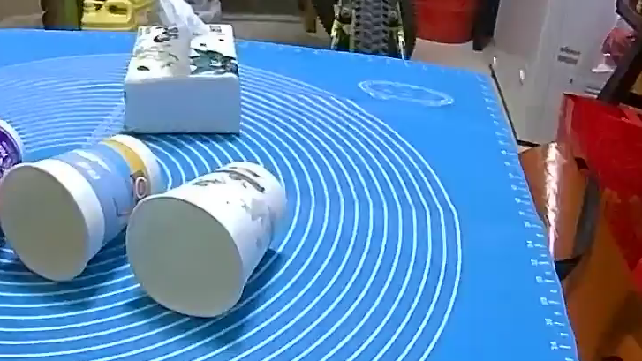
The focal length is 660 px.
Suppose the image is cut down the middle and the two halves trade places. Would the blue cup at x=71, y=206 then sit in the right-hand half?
Yes.
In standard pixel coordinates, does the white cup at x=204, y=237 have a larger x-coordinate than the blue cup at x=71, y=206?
Yes.
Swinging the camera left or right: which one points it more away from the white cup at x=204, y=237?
Right.
